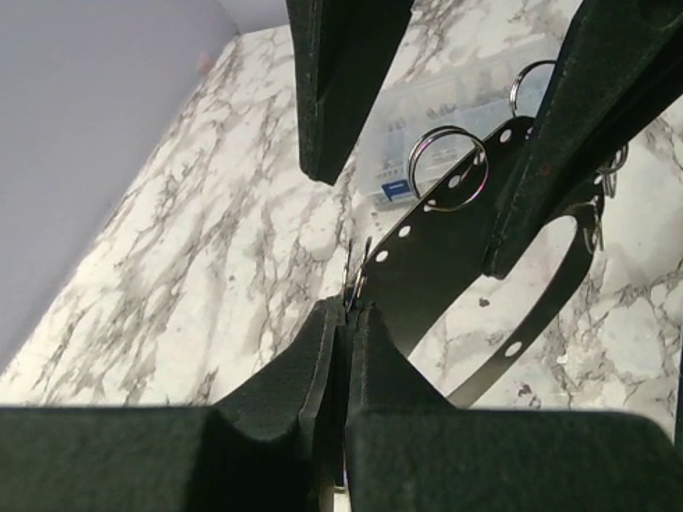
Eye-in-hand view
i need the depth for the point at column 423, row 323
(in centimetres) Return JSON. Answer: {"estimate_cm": 17.6}
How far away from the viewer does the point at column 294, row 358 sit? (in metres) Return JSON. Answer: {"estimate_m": 0.102}
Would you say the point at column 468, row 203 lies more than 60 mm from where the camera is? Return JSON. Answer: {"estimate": true}
